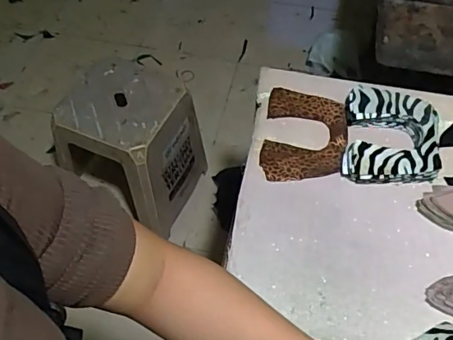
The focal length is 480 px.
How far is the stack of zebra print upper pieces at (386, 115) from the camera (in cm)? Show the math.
Edges: (341, 162), (441, 161)
Real span ≈ 15.0 cm
Span in pixels = sqrt((441 - 341)^2 + (162 - 161)^2) = 100 px
Depth = focal length * real span / span in pixels = 480 * 15.0 / 100 = 72.0 cm
